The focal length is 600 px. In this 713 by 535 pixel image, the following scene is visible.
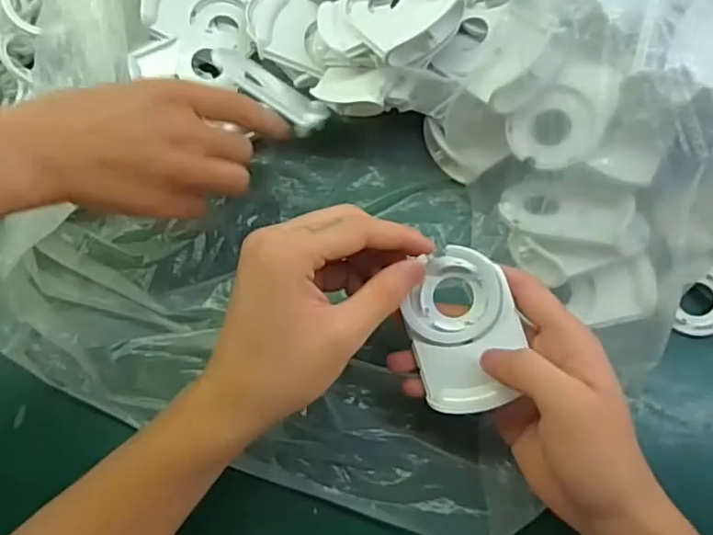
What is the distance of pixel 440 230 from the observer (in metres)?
0.41

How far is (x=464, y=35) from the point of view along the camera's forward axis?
15.18 inches

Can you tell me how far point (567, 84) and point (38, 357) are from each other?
1.204ft

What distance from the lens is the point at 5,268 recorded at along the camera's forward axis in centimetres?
37.4

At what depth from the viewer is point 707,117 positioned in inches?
12.14

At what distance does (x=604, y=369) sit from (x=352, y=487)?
0.514ft

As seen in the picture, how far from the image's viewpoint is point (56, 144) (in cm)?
29.2

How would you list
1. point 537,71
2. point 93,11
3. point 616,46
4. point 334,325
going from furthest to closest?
point 93,11, point 537,71, point 616,46, point 334,325

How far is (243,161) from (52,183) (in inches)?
3.91

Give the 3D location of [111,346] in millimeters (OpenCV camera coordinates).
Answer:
(-145, 47, 354)

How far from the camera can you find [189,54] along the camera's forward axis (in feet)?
1.44

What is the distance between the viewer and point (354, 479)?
1.141 feet

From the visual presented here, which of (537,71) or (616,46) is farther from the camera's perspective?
(537,71)

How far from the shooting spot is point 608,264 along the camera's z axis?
1.208 feet

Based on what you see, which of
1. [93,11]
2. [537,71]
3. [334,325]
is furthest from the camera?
[93,11]

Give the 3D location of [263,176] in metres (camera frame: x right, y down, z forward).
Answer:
(-0.066, -0.064, 0.421)

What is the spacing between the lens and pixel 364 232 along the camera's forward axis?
28.4 cm

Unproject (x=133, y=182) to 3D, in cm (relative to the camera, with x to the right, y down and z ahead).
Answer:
(-11.9, -4.5, 31.9)

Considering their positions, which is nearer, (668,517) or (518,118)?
(668,517)

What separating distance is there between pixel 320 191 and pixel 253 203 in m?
0.05

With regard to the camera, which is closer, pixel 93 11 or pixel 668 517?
pixel 668 517

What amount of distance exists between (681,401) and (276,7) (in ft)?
1.22

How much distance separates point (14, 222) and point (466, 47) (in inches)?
12.06
